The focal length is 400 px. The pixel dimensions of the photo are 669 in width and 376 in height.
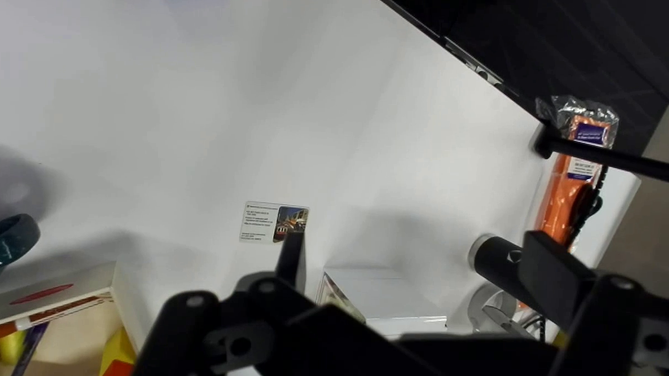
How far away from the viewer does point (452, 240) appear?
25.20 inches

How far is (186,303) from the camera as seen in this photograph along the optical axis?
4.12 inches

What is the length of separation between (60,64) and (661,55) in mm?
2270

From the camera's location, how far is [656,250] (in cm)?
218.4

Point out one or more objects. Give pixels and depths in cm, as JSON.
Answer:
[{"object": "box", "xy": [127, 298], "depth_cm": 46.1}]

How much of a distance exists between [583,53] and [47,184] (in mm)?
1845

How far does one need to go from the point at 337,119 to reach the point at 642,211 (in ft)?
7.188

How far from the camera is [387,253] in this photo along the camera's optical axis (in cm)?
59.6

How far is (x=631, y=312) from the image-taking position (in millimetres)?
96

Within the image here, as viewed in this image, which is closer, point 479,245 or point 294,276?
point 294,276

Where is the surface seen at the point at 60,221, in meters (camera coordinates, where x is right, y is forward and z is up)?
(-0.286, 0.425, -0.035)

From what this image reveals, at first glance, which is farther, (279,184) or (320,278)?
(320,278)

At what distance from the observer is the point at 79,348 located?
46.1 cm

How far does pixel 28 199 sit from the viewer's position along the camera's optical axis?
0.408m

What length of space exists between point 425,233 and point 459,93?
0.212 meters

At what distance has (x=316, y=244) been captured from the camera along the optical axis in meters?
0.545

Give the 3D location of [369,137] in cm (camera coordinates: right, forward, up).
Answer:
(4.6, 53.0, 6.6)

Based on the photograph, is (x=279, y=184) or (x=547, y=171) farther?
(x=547, y=171)
